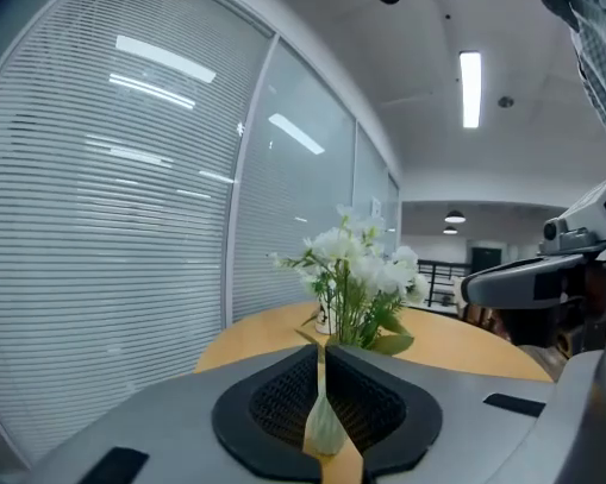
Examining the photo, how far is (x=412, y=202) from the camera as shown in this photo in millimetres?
2941

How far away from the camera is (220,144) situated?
700 mm

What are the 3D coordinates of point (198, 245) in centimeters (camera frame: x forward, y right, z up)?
(66.0, -41.0, -0.9)

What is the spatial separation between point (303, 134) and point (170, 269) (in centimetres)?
102.4

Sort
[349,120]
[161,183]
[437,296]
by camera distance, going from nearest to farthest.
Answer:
[161,183]
[349,120]
[437,296]

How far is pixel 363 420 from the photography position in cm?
5.6

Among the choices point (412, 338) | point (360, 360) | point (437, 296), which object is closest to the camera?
point (360, 360)

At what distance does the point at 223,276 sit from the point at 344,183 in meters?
1.186

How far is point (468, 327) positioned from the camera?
1.679 feet

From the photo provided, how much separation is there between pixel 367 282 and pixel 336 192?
1.291 m

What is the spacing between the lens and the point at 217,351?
0.397m

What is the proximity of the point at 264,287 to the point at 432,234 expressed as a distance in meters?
4.235

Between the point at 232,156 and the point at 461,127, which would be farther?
the point at 461,127

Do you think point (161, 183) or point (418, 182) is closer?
point (161, 183)

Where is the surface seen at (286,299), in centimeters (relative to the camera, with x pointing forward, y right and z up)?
(99.8, -9.9, -32.7)

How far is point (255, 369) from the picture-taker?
70mm

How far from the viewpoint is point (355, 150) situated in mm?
1596

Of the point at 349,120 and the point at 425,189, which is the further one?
the point at 425,189

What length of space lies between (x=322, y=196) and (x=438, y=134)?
294.7 centimetres

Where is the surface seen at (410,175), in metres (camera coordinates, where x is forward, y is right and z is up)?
(2.915, 1.941, 1.269)

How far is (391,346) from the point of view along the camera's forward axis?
0.150 metres

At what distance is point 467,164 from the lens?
90.03 inches

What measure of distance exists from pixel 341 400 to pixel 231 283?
75.5cm
